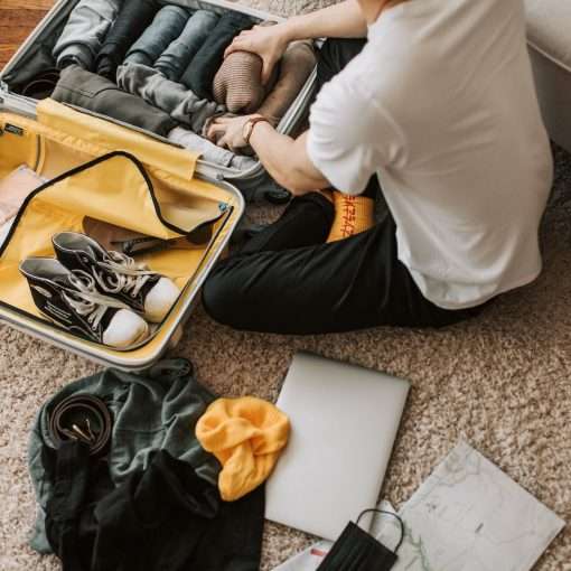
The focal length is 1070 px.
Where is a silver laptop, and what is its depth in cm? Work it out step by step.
Location: (333, 445)
Endpoints: (308, 532), (355, 366)
Apparent size = sqrt((355 - 308)^2 + (532 - 366)^2) = 173 px
True size: about 30.5 cm
Distance = focal length * true size / apparent size = 1070 * 30.5 / 173 = 188.6 cm
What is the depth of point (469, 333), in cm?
198.8
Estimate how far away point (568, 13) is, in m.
1.75
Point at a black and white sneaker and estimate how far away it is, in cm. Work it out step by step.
Location: (82, 305)
Endpoints: (20, 265), (141, 340)
Apparent size = sqrt((141 - 20)^2 + (340 - 265)^2) = 142 px
True size: about 25.3 cm
Distance = focal length * true size / apparent size = 1070 * 25.3 / 142 = 190.6 cm
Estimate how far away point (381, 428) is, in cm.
190.2
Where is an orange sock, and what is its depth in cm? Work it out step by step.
Location: (350, 215)
Endpoints: (328, 241), (367, 197)
Apparent size = sqrt((367 - 328)^2 + (241 - 197)^2) = 59 px
True size: about 10.9 cm
Distance = focal length * true size / apparent size = 1070 * 10.9 / 59 = 197.7 cm
